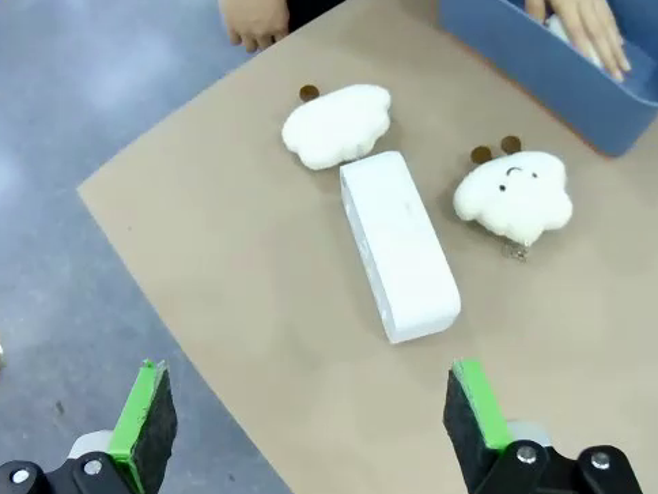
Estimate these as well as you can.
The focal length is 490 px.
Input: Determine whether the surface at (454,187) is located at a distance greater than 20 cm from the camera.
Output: Yep.
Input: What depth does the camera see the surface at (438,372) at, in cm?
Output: The depth is 36.8 cm.
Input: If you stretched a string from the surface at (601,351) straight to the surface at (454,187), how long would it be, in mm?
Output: I get 194 mm.
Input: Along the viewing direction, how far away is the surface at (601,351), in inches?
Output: Approximately 14.4 in.
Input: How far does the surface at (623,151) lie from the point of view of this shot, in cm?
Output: Around 42.3 cm.
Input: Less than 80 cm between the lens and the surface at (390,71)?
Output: Yep.
